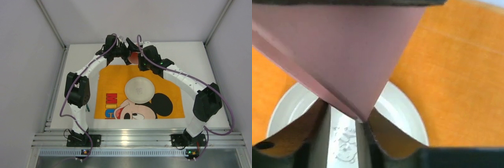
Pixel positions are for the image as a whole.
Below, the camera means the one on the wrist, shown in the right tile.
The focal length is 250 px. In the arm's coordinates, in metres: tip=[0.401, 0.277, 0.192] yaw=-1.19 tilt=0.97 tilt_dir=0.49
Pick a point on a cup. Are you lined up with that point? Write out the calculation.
Cup: at (348, 56)
Spot straight below the gripper: (365, 91)
Error right in the picture ≈ 0.015 m (as if seen from straight overhead; perspective puts the point's pixel left of the landing spot)
Error up in the picture ≈ 0.016 m
Picture right, in the arm's axes = (cos(yaw), sin(yaw)) = (cos(-1.19), sin(-1.19)) = (0.372, -0.928)
Picture up, in the arm's axes = (-sin(yaw), cos(yaw)) = (0.928, 0.372)
Move = error right × picture right + error up × picture up = 0.015 × (0.372, -0.928) + 0.016 × (0.928, 0.372) = (0.020, -0.008) m
Goal = tip + move = (0.401, 0.277) + (0.020, -0.008) = (0.421, 0.269) m
Length of the move = √(0.020² + (-0.008)²) = 0.022 m
Lined up (within 0.02 m)? 0.022 ≥ 0.02, so no
